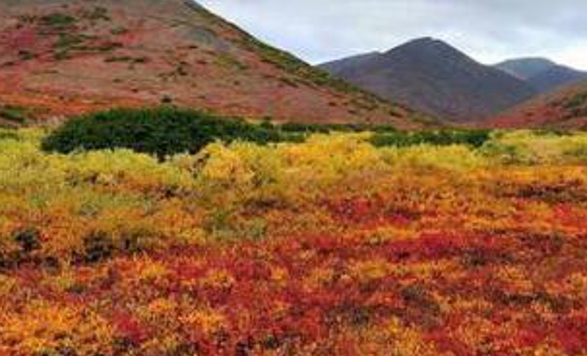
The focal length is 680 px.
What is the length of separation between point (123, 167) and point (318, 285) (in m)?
9.53

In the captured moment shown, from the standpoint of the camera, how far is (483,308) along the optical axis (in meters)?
9.79

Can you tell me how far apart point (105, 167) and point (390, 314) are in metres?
11.2

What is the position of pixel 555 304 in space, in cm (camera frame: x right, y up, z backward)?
(398, -193, -998)

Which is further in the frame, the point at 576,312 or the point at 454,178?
the point at 454,178

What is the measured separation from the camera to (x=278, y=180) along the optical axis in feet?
61.3

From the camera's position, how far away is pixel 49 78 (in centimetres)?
7762

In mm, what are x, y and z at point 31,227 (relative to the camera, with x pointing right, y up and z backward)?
(-4720, -896, -12882)

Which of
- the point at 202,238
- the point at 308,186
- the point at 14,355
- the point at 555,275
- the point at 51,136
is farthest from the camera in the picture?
the point at 51,136

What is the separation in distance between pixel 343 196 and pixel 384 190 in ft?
4.18

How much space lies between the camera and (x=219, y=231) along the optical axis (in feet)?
46.9

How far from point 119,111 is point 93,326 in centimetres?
1916

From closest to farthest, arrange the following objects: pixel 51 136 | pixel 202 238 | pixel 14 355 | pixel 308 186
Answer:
pixel 14 355, pixel 202 238, pixel 308 186, pixel 51 136

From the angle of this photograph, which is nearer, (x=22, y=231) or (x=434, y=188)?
(x=22, y=231)

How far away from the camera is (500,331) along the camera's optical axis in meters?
8.75

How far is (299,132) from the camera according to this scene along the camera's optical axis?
131ft

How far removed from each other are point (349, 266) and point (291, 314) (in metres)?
2.45

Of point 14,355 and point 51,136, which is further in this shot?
point 51,136

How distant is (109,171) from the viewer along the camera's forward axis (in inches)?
723

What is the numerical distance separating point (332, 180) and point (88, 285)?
32.9ft

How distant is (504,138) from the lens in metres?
35.0

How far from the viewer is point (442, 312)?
970cm

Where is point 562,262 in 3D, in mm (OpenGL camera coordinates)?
(5020, -1571, -12192)
